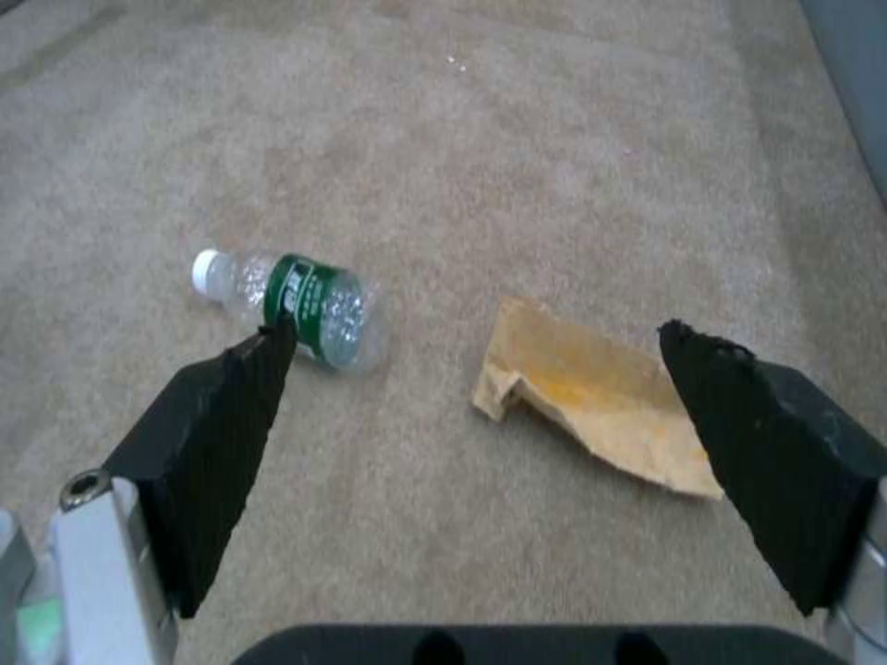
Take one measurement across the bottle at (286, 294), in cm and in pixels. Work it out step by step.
Physical span ≈ 17.6 cm
Edges: (199, 253), (387, 341)
Span in pixels = sqrt((387 - 199)^2 + (341 - 253)^2) = 208 px
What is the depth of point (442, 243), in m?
0.46
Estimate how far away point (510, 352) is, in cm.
32.4
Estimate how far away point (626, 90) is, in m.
0.63
